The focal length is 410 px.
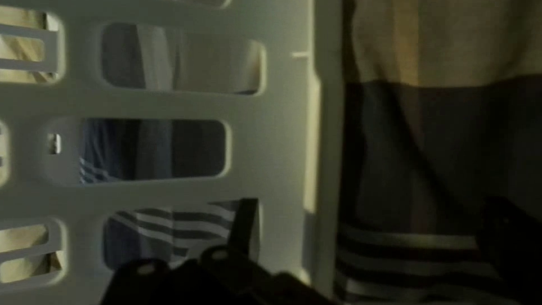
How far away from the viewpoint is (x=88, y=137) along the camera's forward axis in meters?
0.419

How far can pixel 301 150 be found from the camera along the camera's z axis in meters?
0.179

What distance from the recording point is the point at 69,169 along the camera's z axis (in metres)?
0.487

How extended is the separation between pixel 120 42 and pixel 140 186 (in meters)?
0.222

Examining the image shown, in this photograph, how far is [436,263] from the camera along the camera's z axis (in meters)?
0.152

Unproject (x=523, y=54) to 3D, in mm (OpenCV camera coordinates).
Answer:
(84, -33, 133)

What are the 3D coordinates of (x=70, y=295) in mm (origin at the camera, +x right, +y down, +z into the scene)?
(-71, 50, 149)

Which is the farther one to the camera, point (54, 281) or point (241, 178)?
point (241, 178)

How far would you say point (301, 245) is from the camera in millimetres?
183

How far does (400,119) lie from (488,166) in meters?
0.035

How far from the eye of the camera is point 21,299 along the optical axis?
0.142 meters

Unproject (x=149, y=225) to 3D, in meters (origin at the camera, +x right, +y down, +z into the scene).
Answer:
(-0.088, 0.053, 0.306)

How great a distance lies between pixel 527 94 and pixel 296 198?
0.318 feet

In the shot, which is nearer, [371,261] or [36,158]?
[36,158]

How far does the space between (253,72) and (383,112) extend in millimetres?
71

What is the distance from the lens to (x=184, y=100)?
0.527 feet

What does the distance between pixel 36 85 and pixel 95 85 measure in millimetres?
17

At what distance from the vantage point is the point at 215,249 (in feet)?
0.384

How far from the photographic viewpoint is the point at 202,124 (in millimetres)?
237

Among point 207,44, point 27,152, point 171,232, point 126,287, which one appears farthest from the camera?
point 171,232

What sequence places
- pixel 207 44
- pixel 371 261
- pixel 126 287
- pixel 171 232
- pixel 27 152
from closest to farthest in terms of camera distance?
pixel 126 287, pixel 27 152, pixel 371 261, pixel 207 44, pixel 171 232
